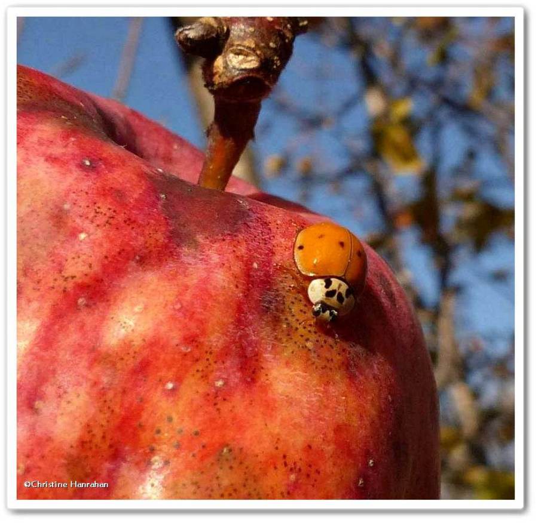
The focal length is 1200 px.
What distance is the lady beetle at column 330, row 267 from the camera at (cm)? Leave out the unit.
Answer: 9.4
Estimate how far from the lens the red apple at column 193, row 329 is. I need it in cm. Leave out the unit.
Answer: 8.8
